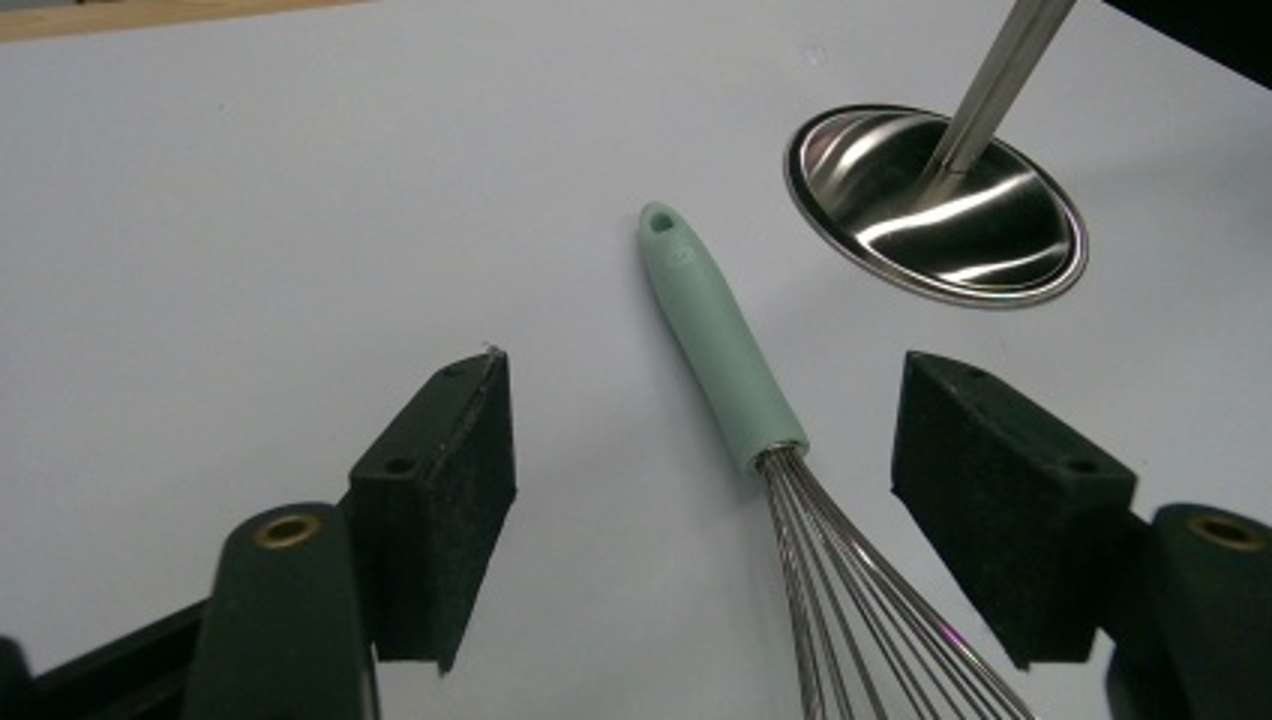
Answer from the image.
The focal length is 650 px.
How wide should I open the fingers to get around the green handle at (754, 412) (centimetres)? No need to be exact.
2 centimetres
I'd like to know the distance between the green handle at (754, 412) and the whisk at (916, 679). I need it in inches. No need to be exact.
3 inches
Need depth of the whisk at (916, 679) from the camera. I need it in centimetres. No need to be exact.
18 centimetres
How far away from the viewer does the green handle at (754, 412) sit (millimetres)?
195 millimetres
